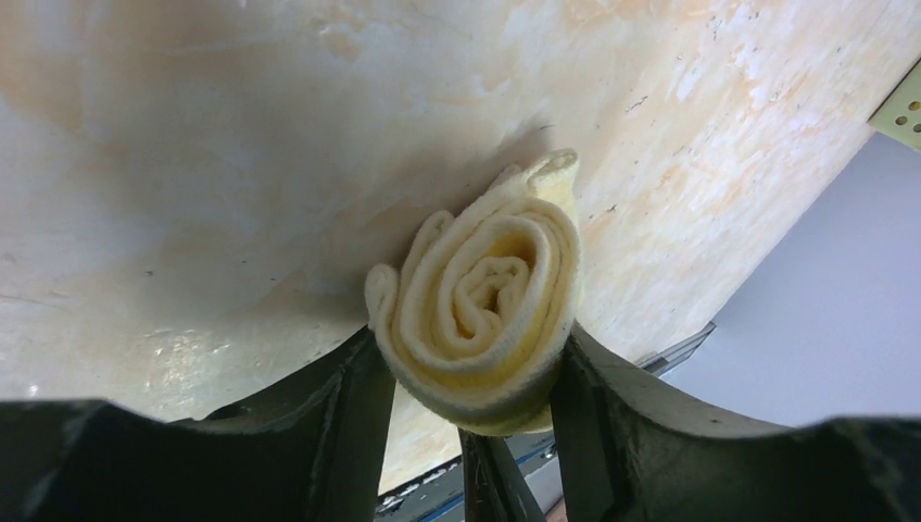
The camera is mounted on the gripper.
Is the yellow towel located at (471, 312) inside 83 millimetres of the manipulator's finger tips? yep
